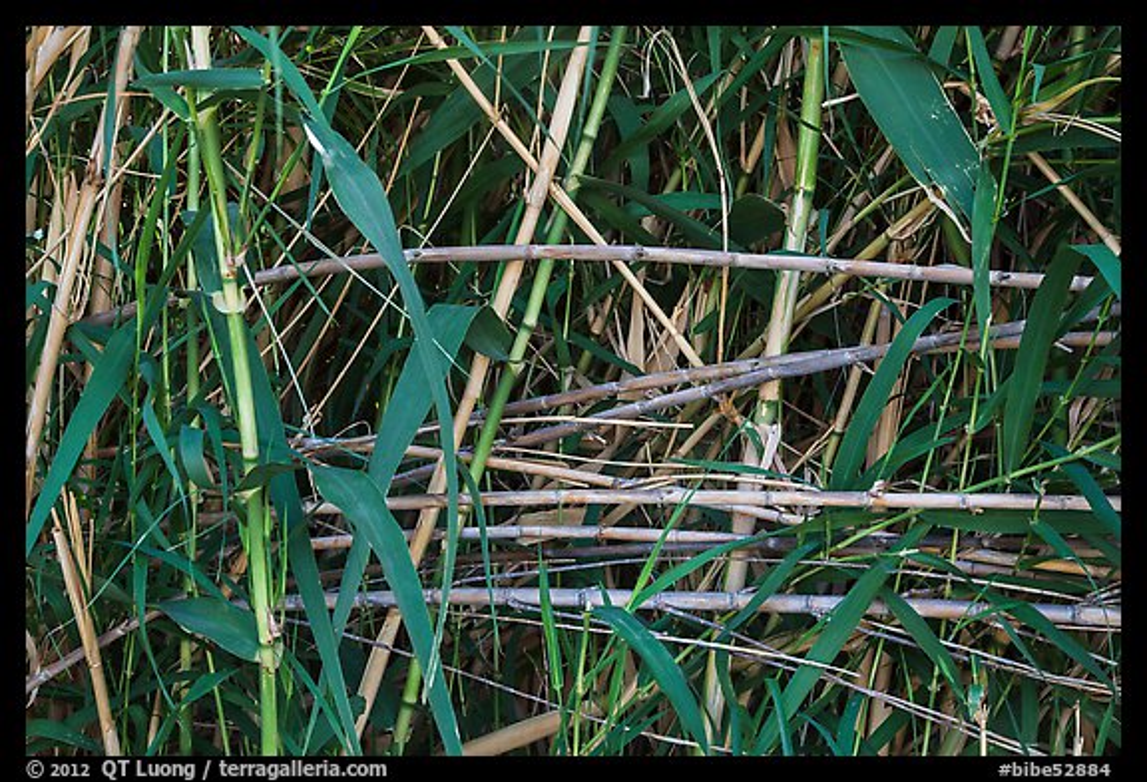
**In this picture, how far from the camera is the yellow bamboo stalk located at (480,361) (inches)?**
about 119.8 in

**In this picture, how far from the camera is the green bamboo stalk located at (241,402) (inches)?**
about 103.8 in

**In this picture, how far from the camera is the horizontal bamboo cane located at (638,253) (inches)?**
about 118.1 in

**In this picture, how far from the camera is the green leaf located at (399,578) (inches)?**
about 98.6 in

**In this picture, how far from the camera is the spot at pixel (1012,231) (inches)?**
about 134.7 in

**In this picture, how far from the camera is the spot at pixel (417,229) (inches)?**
about 130.5 in

